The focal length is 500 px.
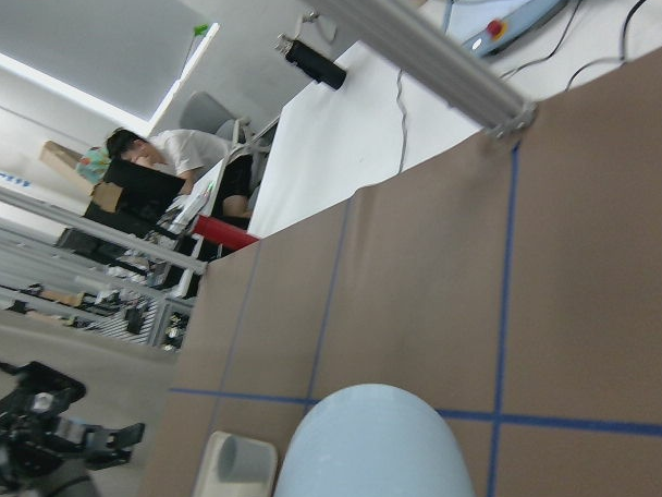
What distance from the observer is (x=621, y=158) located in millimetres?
544

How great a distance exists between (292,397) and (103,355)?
4.265ft

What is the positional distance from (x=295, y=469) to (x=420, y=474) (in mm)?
40

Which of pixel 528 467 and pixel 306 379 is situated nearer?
pixel 528 467

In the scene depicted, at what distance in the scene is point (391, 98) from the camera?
1.243 m

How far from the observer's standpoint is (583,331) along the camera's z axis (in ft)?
1.673

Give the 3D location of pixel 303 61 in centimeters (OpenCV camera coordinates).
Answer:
(-8.3, -55.7, 149.9)

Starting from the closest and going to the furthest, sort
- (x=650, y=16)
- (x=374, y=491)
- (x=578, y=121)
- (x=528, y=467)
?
(x=374, y=491) < (x=528, y=467) < (x=578, y=121) < (x=650, y=16)

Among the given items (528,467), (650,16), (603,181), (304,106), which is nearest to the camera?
(528,467)

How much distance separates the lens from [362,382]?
0.772 metres

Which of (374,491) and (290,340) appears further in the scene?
(290,340)

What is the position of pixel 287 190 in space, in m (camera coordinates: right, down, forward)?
(-0.136, -0.184, 1.588)

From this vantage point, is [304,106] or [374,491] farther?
[304,106]

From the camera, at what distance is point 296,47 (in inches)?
58.20

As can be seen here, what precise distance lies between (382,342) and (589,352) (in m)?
0.324

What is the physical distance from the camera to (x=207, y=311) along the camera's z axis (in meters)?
1.488

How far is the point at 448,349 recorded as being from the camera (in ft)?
2.139

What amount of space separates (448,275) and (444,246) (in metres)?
0.048

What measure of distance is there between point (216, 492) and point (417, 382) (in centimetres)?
58.8

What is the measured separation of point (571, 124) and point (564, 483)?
1.331 ft

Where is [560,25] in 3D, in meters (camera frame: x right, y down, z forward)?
(0.385, -0.374, 0.843)

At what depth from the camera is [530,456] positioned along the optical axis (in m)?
0.508

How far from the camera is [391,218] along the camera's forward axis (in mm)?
865
